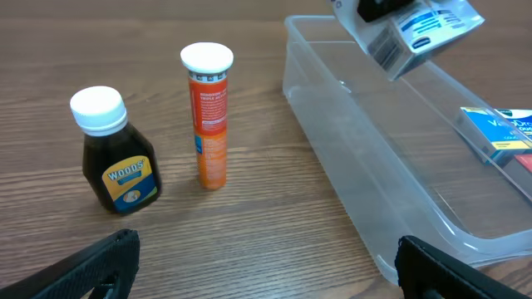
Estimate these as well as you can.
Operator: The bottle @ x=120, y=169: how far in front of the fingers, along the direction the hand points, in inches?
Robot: 4.0 inches
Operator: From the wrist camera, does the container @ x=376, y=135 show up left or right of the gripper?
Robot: right
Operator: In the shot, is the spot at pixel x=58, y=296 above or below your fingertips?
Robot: below
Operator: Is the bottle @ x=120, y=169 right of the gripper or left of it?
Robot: left
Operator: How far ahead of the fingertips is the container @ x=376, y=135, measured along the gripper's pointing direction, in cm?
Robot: 11.8 centimeters
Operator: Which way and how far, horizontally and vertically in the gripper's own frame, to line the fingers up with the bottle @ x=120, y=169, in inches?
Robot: 4.2 inches left and 1.1 inches down
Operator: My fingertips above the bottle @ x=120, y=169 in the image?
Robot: no
